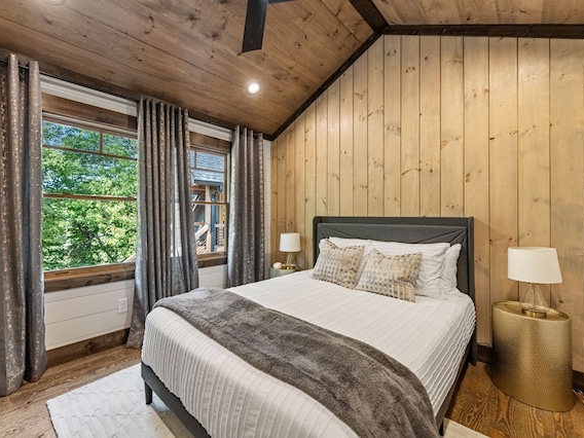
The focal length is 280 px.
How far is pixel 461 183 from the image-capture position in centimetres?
261

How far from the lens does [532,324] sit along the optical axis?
1.91 meters

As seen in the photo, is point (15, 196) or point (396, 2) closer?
point (15, 196)

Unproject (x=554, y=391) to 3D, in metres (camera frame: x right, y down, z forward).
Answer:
(1.65, 1.08, 1.87)

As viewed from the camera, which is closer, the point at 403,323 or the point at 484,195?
the point at 403,323

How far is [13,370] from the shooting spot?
6.26 feet

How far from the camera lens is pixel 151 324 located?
67.2 inches

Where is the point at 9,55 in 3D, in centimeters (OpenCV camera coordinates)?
(-203, -118, 191)

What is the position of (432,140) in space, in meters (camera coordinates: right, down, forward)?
(1.33, -0.75, 2.76)

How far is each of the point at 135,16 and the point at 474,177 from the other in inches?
119

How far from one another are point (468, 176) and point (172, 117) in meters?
2.90

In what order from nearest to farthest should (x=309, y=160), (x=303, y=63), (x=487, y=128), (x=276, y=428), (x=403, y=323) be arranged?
(x=276, y=428)
(x=403, y=323)
(x=487, y=128)
(x=303, y=63)
(x=309, y=160)

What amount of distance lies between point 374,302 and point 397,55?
2521 mm

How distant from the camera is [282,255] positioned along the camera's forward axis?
13.2ft

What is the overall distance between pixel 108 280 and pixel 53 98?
63.9 inches

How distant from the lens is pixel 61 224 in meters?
2.41

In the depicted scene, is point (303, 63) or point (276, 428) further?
point (303, 63)

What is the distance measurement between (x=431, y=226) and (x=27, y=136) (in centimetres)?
342

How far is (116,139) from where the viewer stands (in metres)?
2.73

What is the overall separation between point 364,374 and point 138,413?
152cm

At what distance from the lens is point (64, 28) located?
1935mm

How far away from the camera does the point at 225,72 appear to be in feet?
9.18

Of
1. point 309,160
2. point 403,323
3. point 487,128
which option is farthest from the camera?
point 309,160
